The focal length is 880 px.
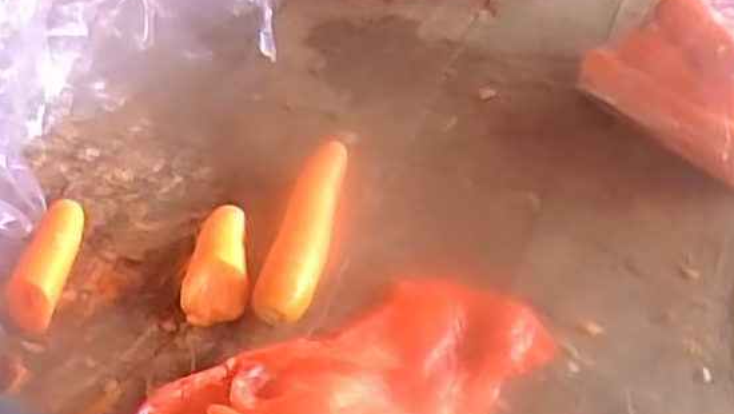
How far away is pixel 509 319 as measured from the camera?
633 millimetres

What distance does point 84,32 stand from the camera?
825mm

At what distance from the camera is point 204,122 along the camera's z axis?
82.3 centimetres

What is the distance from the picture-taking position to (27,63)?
725mm

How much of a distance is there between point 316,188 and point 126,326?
0.185 meters

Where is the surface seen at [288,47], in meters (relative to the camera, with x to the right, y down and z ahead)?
(-0.080, -0.163, 0.903)

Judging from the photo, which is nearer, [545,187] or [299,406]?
[299,406]

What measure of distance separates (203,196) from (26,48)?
19.2 centimetres

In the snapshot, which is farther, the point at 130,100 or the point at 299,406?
the point at 130,100

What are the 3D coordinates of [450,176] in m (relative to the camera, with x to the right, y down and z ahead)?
(0.072, -0.026, 0.776)

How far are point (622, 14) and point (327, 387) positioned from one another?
2.050 ft

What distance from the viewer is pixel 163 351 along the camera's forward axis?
61.4 cm

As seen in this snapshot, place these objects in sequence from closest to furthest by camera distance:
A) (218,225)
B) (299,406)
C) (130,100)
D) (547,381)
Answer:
1. (299,406)
2. (547,381)
3. (218,225)
4. (130,100)

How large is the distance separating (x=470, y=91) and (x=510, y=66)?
66mm

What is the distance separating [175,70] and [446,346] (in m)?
0.414

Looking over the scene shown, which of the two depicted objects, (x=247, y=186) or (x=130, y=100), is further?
(x=130, y=100)

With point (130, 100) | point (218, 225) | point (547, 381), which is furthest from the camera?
point (130, 100)

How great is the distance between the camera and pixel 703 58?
80.2 centimetres

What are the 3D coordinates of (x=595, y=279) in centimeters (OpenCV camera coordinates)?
(17.3, 5.5, 67.9)

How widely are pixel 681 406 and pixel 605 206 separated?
198 millimetres

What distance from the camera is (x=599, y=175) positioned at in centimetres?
76.6

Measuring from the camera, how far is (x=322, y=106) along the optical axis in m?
0.859

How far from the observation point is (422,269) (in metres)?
0.687
